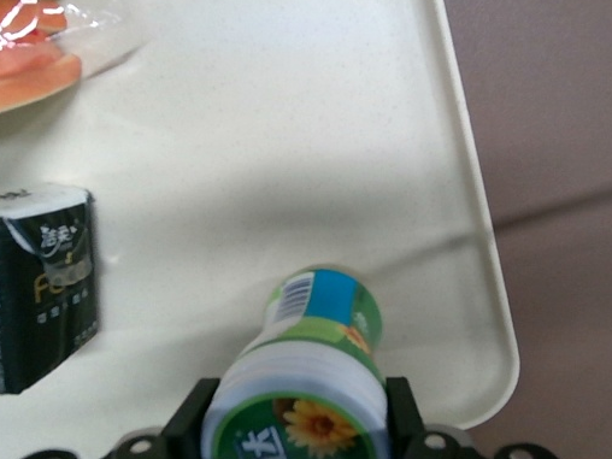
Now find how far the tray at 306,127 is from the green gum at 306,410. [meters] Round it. roughly 0.12 meters
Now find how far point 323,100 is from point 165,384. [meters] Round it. roughly 0.16 meters
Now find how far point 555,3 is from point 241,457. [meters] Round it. roughly 0.20 meters
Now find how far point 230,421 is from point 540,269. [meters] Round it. roughly 0.15 meters
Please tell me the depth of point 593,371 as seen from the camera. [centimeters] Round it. roughly 21 centimeters
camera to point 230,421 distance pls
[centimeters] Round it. roughly 13 centimeters
